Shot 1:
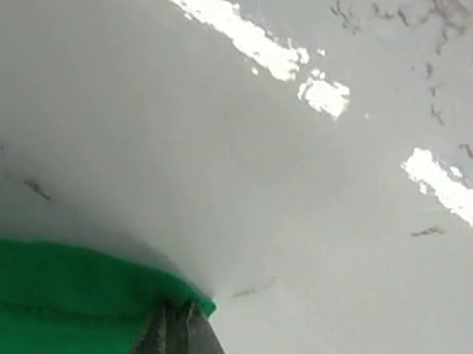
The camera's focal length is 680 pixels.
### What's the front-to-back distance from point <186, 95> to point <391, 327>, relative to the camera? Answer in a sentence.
The depth of point <391, 327> exceeds that of point <186, 95> by 4.3 centimeters.

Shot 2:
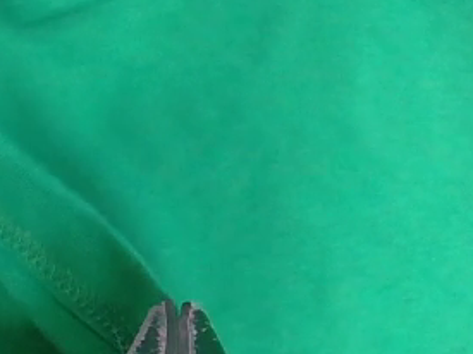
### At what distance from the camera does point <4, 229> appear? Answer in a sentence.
The distance between the camera and point <4, 229> comes out to 15.6 centimeters.

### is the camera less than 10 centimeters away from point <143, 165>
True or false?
false

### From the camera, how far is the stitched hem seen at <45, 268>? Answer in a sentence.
The camera is separated from the stitched hem seen at <45, 268> by 15.9 centimeters.

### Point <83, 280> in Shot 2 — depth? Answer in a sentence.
Point <83, 280> in Shot 2 is at a depth of 16.0 centimeters.

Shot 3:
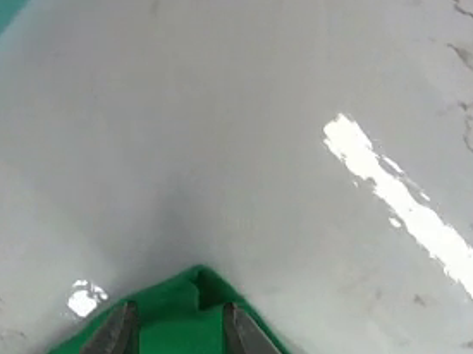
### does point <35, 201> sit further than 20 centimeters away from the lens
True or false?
false

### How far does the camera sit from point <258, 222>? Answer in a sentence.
The depth at point <258, 222> is 15.7 centimeters.

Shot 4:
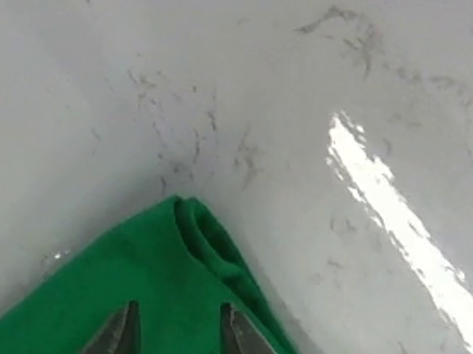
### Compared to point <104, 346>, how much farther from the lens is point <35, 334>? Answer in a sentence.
Relative to point <104, 346>, point <35, 334> is further back by 7.0 centimeters.

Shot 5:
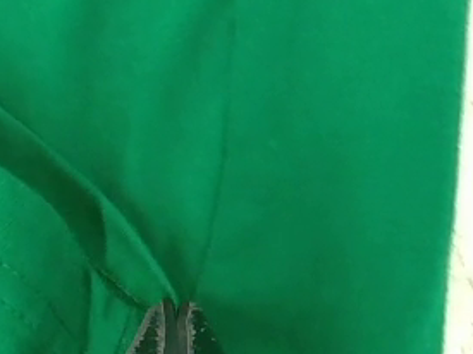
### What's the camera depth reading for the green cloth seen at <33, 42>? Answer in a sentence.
The photo places the green cloth seen at <33, 42> at a depth of 15.9 centimeters.

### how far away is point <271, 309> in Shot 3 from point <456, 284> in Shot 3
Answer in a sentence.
A straight line from point <456, 284> in Shot 3 to point <271, 309> in Shot 3 would be 4.4 centimeters long.

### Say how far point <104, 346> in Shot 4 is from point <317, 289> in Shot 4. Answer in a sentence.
Point <104, 346> in Shot 4 and point <317, 289> in Shot 4 sit about 8.1 centimeters from each other.

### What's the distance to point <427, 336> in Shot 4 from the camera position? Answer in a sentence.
Measured from the camera, point <427, 336> in Shot 4 is 18.5 centimeters away.

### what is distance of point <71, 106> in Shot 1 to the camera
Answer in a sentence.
From where the picture was taken, point <71, 106> in Shot 1 is about 12.7 centimeters away.

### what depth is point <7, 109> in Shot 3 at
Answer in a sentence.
As far as I can tell, point <7, 109> in Shot 3 is 15.2 centimeters from the camera.

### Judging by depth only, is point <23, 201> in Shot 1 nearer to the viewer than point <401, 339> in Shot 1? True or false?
true

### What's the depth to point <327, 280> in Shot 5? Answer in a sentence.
The camera sees point <327, 280> in Shot 5 at a depth of 15.0 centimeters.

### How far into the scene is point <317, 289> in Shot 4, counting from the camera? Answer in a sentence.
Point <317, 289> in Shot 4 appears at a camera distance of 18.4 centimeters.

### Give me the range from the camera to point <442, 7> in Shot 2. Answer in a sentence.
From the lens, point <442, 7> in Shot 2 is about 21.8 centimeters away.

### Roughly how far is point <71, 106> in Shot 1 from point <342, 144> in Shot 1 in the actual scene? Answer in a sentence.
The Euclidean distance from point <71, 106> in Shot 1 to point <342, 144> in Shot 1 measures 5.9 centimeters.

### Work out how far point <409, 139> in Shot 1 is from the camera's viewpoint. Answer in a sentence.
Relative to the camera, point <409, 139> in Shot 1 sits at a depth of 15.3 centimeters.

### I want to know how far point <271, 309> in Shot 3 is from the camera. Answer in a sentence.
Point <271, 309> in Shot 3 appears at a camera distance of 16.2 centimeters.

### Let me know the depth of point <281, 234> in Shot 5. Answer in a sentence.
The z-distance from the camera to point <281, 234> in Shot 5 is 15.2 centimeters.

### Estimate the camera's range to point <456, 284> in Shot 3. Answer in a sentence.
Along the camera's viewing axis, point <456, 284> in Shot 3 is 16.0 centimeters out.

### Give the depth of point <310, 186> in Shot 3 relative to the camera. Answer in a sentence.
Seen from the camera, point <310, 186> in Shot 3 lies at a depth of 15.5 centimeters.

